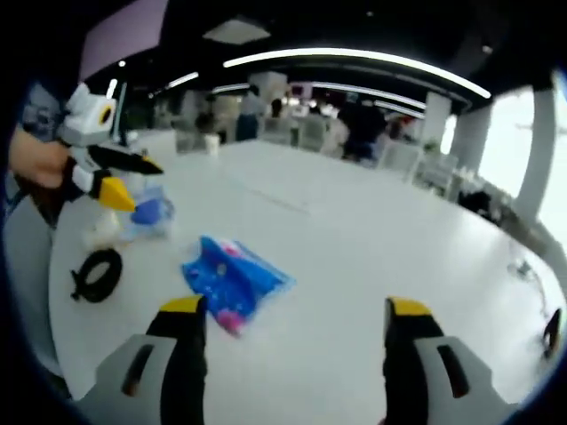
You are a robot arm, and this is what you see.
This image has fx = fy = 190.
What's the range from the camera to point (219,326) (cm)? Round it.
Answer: 18cm
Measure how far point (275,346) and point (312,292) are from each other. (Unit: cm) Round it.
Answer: 9cm
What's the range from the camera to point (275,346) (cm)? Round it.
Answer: 16cm
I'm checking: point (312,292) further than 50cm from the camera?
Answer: no
